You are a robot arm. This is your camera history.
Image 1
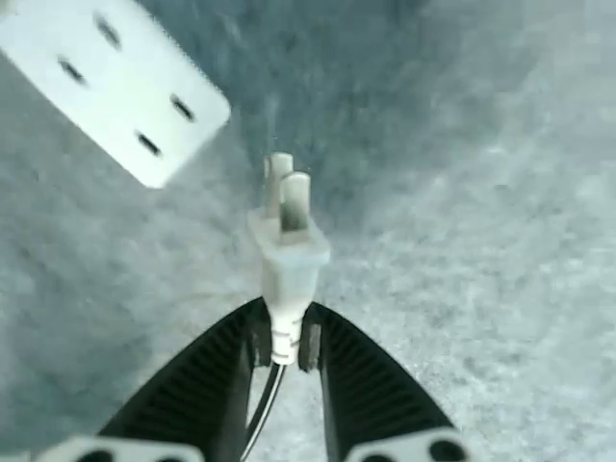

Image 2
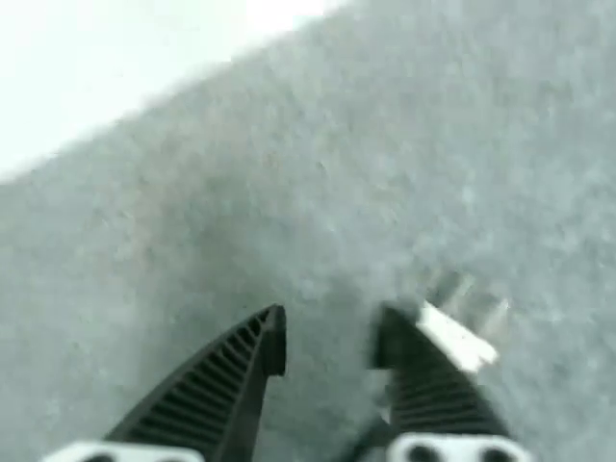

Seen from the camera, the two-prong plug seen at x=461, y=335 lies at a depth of 138 millimeters.
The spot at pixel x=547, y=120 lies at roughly 158 millimeters from the camera.
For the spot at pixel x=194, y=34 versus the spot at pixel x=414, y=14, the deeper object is the spot at pixel x=194, y=34.
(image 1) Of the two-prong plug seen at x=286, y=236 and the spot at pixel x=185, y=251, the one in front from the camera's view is the two-prong plug seen at x=286, y=236.
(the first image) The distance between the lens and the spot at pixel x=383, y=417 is 86 millimeters.
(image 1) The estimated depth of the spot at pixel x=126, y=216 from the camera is 133 millimeters.
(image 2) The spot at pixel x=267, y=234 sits 187 millimeters from the camera.
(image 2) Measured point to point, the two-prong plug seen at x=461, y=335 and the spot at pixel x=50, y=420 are 185 millimeters apart.
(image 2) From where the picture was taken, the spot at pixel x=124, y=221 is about 221 millimeters away.
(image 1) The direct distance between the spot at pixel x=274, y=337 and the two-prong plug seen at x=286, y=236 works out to 32 millimeters.
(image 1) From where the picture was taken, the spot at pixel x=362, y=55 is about 118 millimeters away.
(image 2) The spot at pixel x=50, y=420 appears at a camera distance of 196 millimeters.
